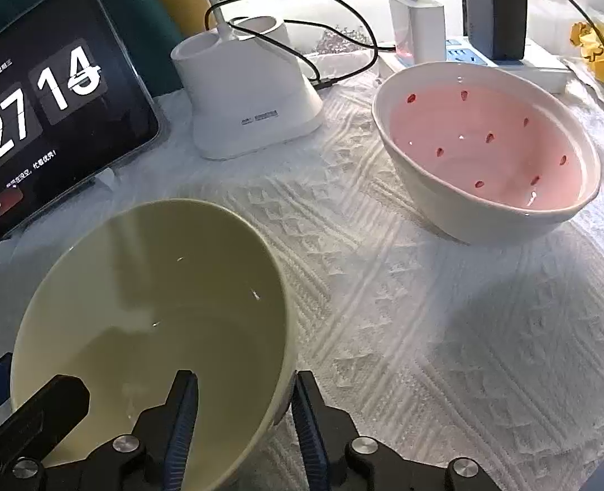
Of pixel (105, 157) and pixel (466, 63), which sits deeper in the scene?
pixel (105, 157)
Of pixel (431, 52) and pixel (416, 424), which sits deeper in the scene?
pixel (431, 52)
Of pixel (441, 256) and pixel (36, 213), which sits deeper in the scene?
pixel (36, 213)
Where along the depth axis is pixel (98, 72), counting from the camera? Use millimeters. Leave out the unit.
218
